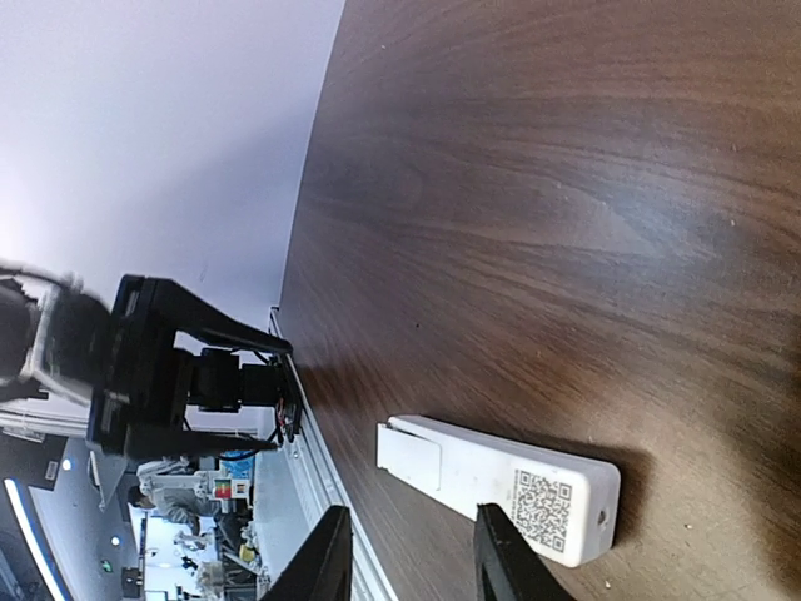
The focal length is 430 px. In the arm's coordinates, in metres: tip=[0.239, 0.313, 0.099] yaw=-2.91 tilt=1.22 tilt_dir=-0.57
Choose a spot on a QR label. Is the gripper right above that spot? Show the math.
QR label: pixel (541, 506)
Where the gripper would land: (582, 493)
Gap right in the image ≈ -0.019 m
Gap up in the image ≈ -0.005 m
Image right, in the arm's axes = (cos(yaw), sin(yaw)) = (cos(-2.91), sin(-2.91)) = (-0.973, -0.230)
Image up, in the arm's axes = (-sin(yaw), cos(yaw)) = (0.230, -0.973)
Move = gap right × image right + gap up × image up = -0.019 × (-0.973, -0.230) + (-0.005) × (0.230, -0.973) = (0.017, 0.009) m
Target = tip + move = (0.239, 0.313) + (0.017, 0.009) = (0.256, 0.322) m
Distance to move = √(0.017² + 0.009²) = 0.019 m
Lined up (within 0.02 m)? 0.019 < 0.02, so yes
